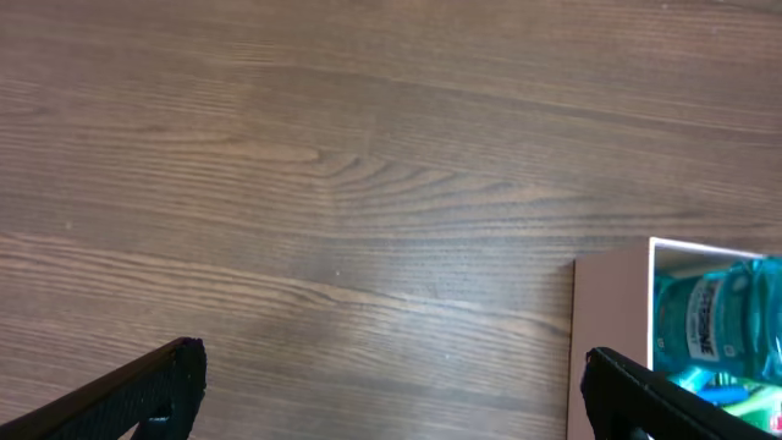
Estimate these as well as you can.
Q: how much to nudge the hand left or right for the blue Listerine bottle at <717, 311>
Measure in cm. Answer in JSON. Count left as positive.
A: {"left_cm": -20.9}
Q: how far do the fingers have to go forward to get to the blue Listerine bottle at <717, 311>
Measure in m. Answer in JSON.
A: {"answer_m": 0.130}
